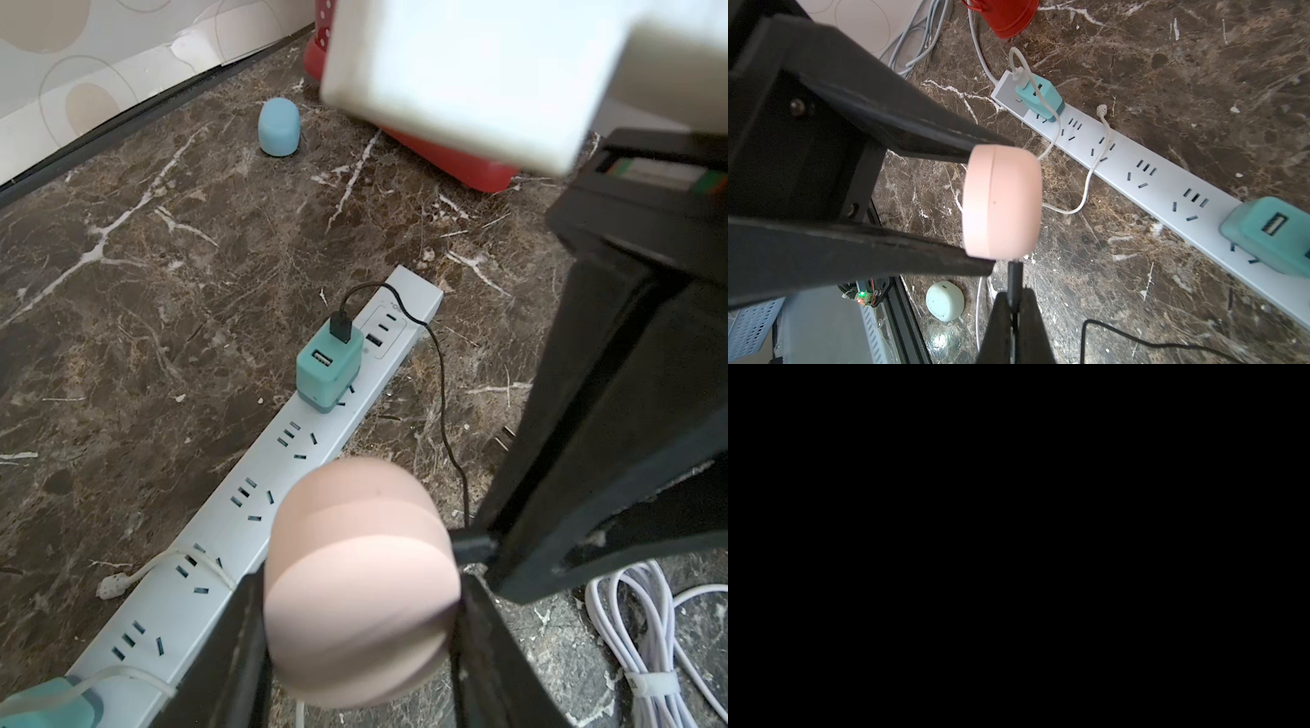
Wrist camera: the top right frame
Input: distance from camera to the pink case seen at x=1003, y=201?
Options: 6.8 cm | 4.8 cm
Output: 6.8 cm
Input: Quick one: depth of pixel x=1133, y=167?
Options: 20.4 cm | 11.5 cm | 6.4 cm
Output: 20.4 cm
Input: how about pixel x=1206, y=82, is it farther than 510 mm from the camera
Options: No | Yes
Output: No
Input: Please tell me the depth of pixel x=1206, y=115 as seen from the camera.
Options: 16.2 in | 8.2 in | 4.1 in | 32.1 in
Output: 8.2 in
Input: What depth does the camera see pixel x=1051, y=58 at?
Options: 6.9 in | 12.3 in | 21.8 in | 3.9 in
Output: 12.3 in
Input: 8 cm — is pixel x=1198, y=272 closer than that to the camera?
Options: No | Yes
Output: No
